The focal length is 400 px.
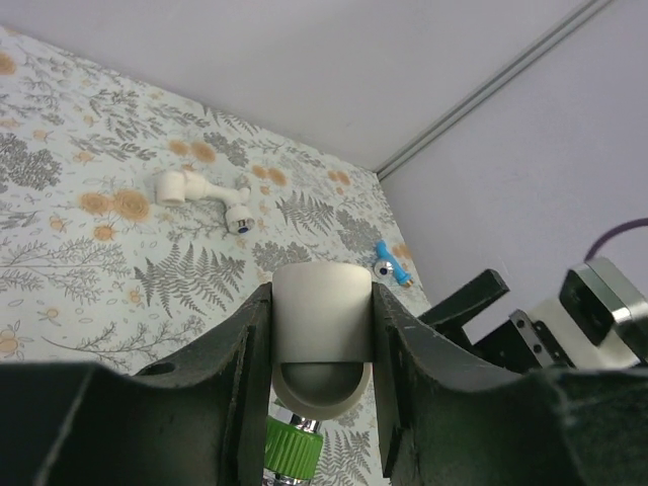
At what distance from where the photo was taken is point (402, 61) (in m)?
0.75

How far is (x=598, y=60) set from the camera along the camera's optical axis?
2.474ft

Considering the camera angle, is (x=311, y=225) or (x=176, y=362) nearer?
(x=176, y=362)

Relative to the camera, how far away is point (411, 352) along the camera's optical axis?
8.3 centimetres

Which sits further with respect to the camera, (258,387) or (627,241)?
(627,241)

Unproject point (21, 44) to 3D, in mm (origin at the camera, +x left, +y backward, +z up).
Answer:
(383, -489, 249)

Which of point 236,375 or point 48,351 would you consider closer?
point 236,375

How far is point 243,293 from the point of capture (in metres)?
0.53

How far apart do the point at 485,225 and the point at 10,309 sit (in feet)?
2.70

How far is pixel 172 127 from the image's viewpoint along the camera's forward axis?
0.60 m

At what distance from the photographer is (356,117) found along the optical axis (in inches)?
33.35

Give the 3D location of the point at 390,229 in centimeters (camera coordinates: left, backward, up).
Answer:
(-14.0, -92.7, 3.4)

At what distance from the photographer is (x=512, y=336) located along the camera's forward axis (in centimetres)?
28.7

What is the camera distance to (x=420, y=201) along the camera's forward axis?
984mm

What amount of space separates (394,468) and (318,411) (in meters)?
0.03

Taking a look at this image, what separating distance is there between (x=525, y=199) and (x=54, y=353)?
2.712 feet

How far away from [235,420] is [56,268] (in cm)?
40.0
